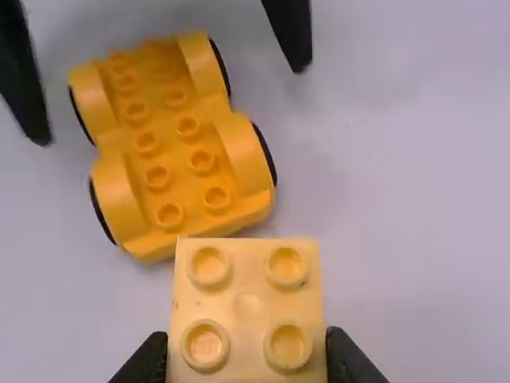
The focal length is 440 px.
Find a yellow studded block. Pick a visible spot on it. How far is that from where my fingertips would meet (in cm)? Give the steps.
Where the fingertips would meet: at (245, 354), depth ≈ 9.5 cm
Yellow studded block: at (247, 370), depth ≈ 8.5 cm
Ahead = object depth - fingertip depth = 8.5 - 9.5 = -1.0 cm
Right of the fingertips ≈ 0.0 cm
Down from the fingertips ≈ 0.0 cm
Distance = √(ahead² + right² + down²) = √((-1.0)² + 0.0² + 0.0²) = 1.0 cm
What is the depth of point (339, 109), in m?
0.184
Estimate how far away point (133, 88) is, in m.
0.165
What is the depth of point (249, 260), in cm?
9.6
